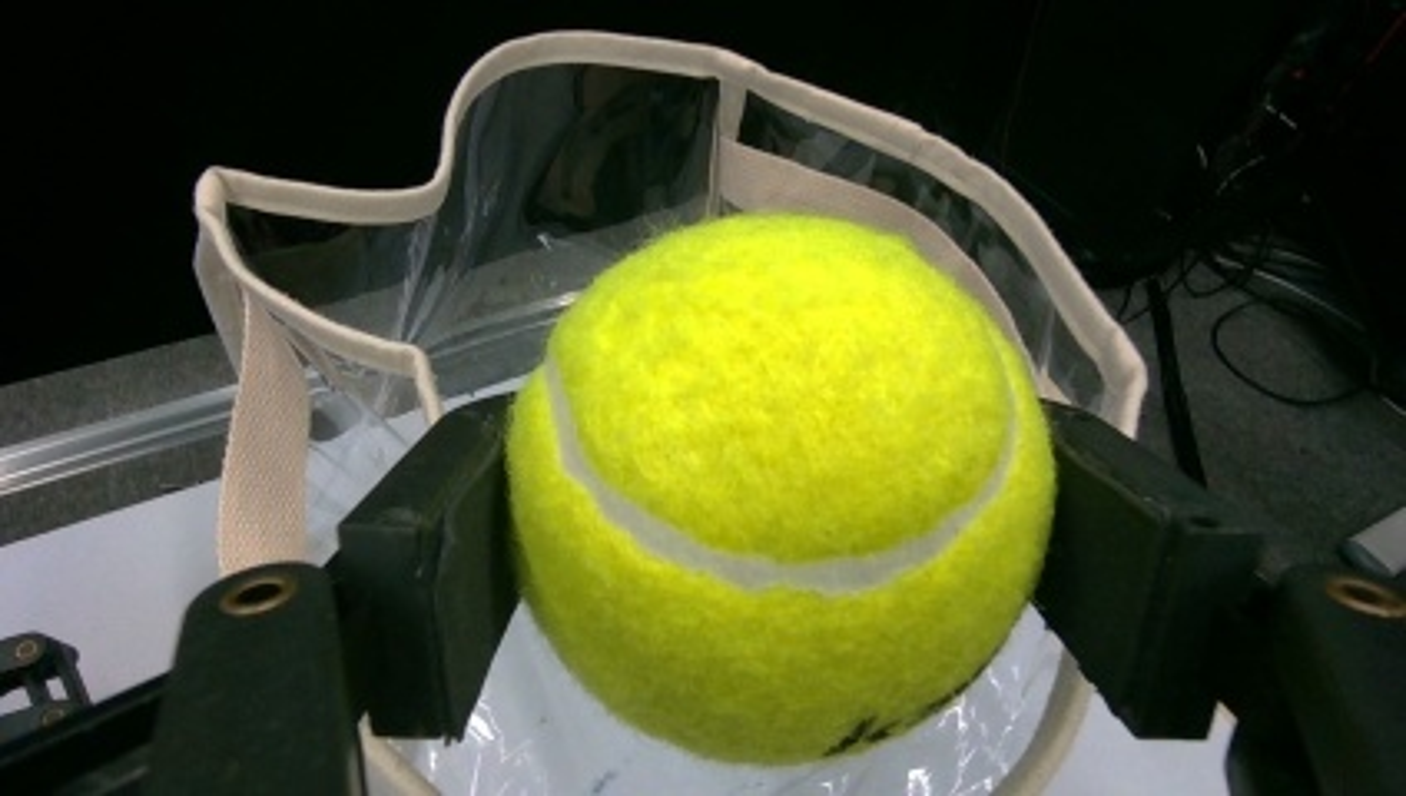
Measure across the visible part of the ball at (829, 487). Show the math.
Actual size ≈ 5.9 cm
Edges: (509, 487), (1052, 487)
Size in the image = 1052 - 509 = 543 px
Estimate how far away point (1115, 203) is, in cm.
145.6
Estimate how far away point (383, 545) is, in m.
0.066
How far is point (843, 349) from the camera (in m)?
0.070
